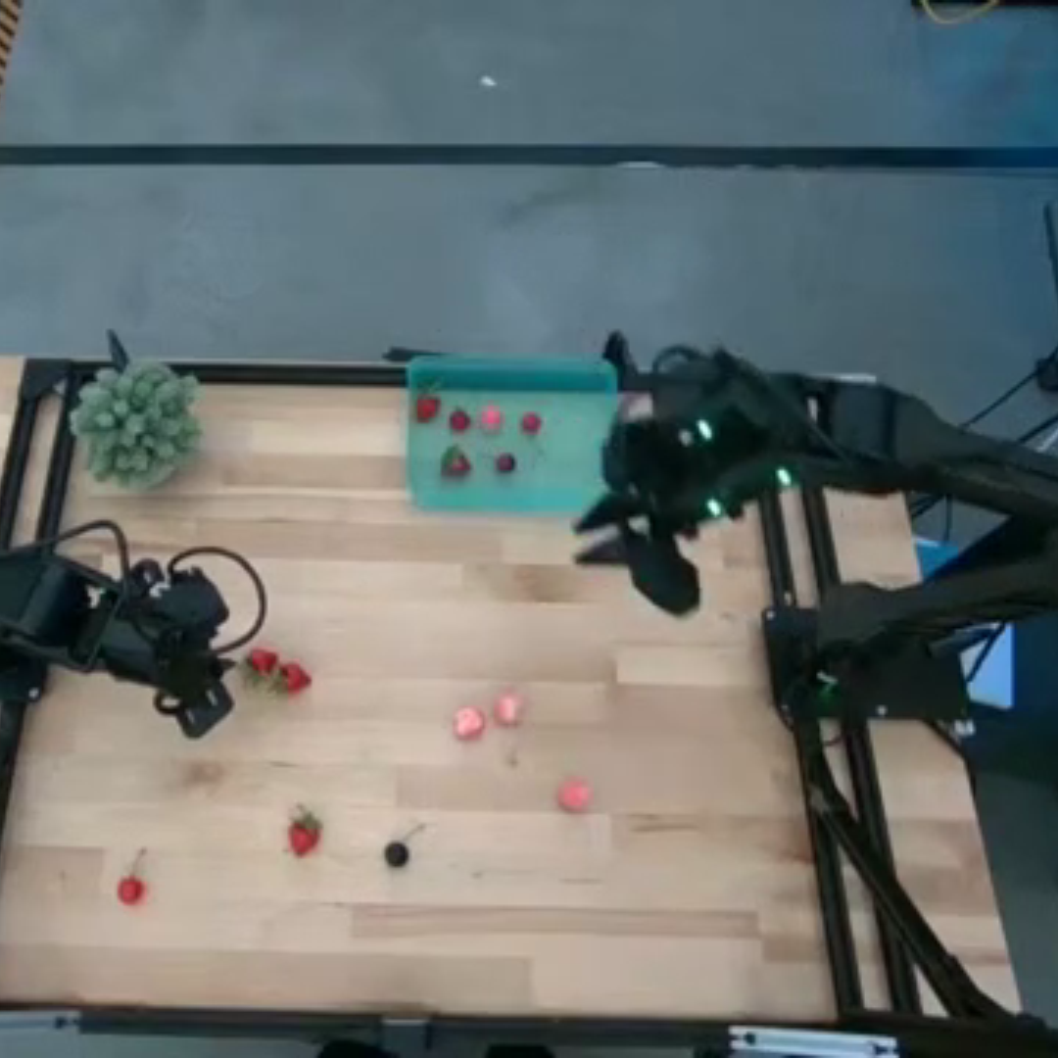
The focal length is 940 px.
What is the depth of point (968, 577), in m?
0.818
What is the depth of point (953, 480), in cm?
65.4
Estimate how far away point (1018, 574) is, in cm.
77.5
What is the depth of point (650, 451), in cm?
73.3
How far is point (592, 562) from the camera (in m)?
0.813
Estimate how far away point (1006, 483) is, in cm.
64.5
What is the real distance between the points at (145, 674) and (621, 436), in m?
0.425
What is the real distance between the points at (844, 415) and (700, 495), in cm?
12.1
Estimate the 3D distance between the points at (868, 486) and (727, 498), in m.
0.102
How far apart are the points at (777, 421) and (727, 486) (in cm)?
7.0
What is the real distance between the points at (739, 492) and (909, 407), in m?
0.129
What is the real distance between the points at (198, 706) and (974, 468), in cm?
65.4
